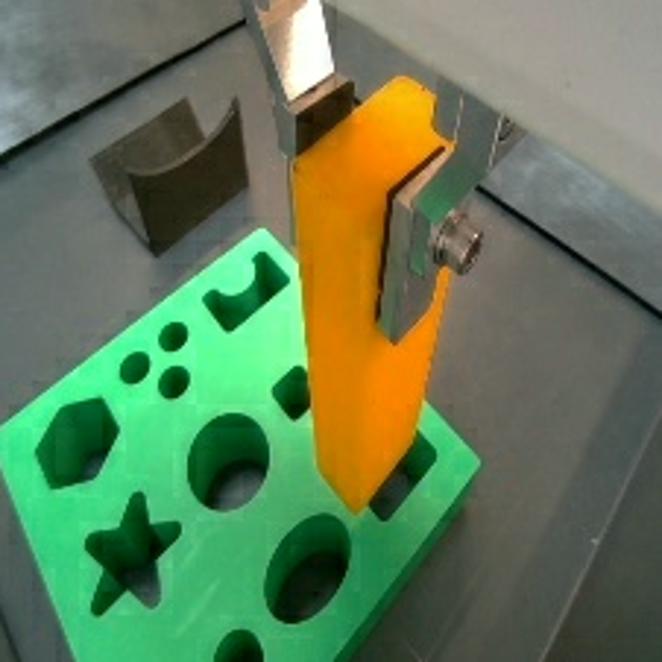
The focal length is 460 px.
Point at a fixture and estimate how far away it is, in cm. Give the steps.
Pixel: (174, 174)
Endpoints: (119, 210), (241, 129)
Size in pixels = sqrt((241 - 119)**2 + (210 - 129)**2) = 146 px
Physical size ~ 14.2 cm
Distance from the camera = focal length * physical size / size in pixels = 460 * 14.2 / 146 = 44.7 cm
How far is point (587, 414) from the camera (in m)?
0.360
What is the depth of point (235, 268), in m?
0.368
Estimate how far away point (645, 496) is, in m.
0.305
